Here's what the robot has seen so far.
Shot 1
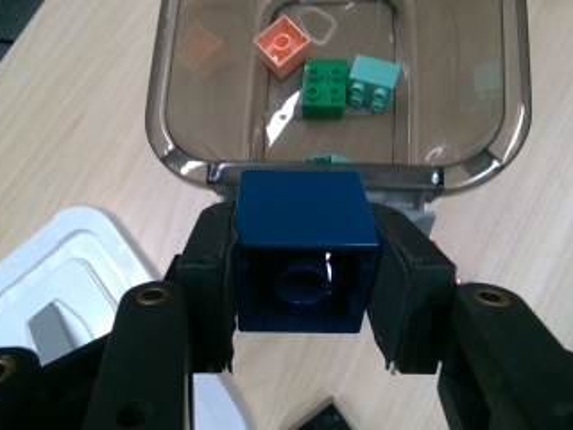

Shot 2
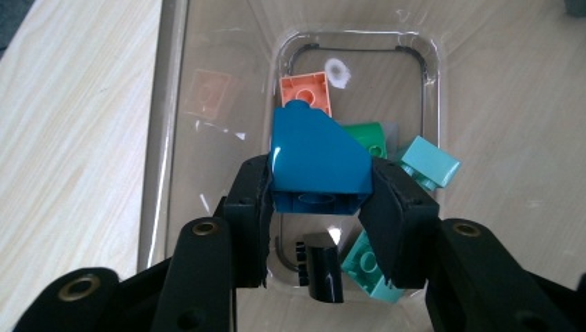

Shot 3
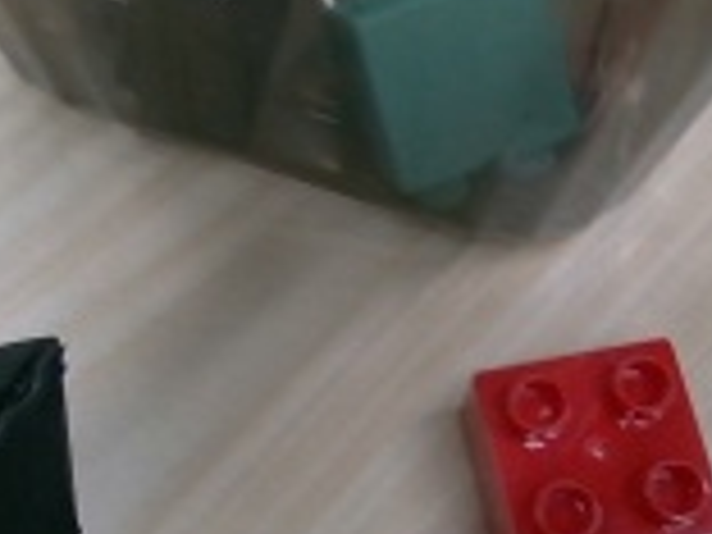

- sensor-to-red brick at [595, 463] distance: 14.4 cm
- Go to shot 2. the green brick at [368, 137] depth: 20.0 cm
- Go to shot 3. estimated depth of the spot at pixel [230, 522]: 15.9 cm
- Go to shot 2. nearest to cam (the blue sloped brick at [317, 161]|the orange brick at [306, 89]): The blue sloped brick
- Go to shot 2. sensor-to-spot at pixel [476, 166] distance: 21.7 cm
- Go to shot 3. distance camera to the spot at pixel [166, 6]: 13.8 cm
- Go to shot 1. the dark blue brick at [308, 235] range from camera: 9.0 cm
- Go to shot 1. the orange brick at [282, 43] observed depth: 30.4 cm
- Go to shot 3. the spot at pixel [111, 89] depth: 16.9 cm
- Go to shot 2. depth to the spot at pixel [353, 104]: 22.5 cm
